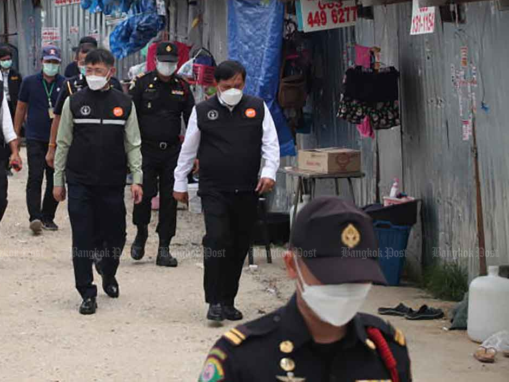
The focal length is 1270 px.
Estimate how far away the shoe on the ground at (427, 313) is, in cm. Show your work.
Opposite edges: (406, 315), (445, 315)
Physical size: about 27.6 cm
Apparent size = 445 - 406 = 39 px
Distance = focal length * physical size / apparent size = 1270 * 27.6 / 39 = 898.8 cm
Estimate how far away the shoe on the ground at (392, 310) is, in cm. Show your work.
Opposite edges: (378, 308), (412, 311)
Physical size: about 24.9 cm
Apparent size = sqrt((412 - 378)^2 + (311 - 308)^2) = 34 px
Distance = focal length * physical size / apparent size = 1270 * 24.9 / 34 = 930.1 cm
